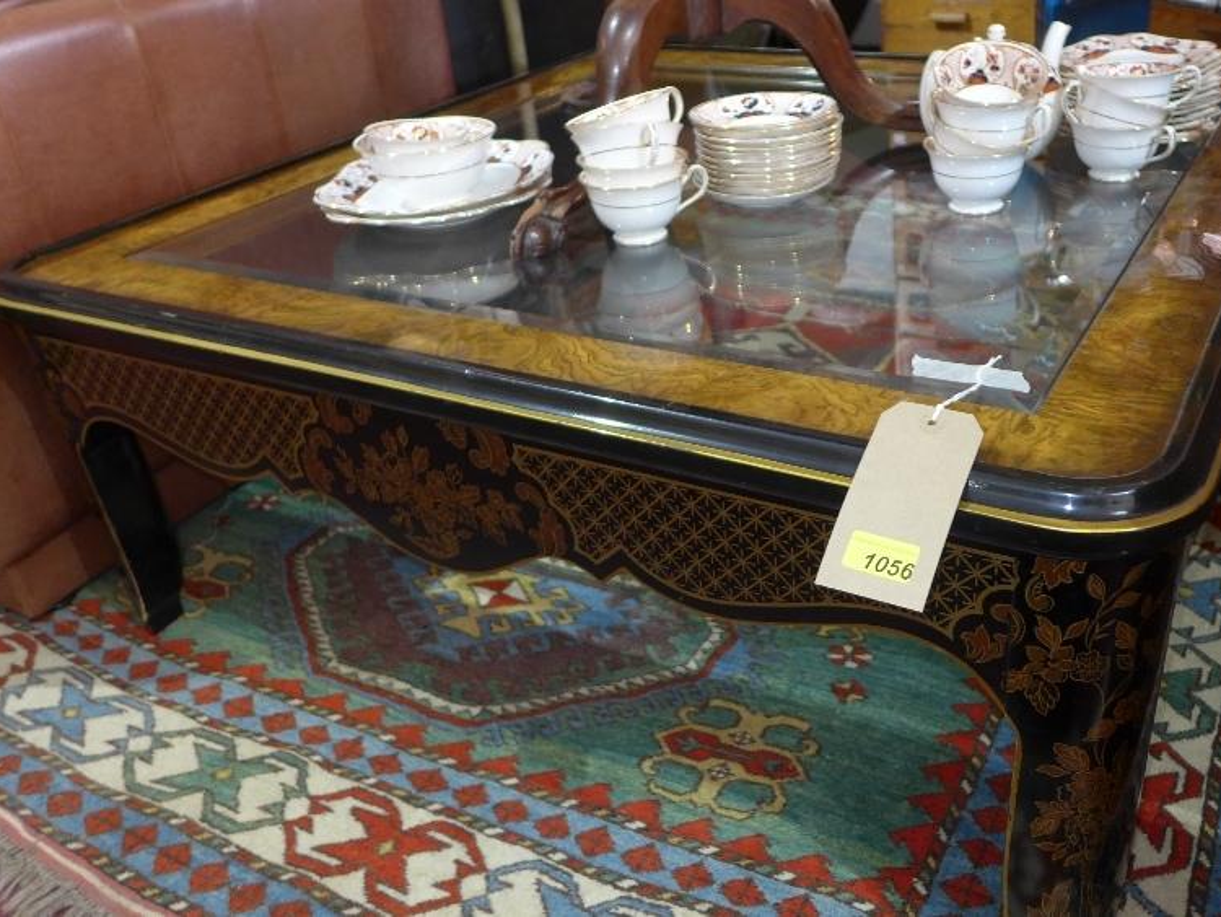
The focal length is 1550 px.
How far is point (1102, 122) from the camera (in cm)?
121.3
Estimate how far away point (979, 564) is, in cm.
91.2
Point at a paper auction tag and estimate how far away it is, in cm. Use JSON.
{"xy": [901, 505], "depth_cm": 88.4}
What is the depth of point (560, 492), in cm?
102.5
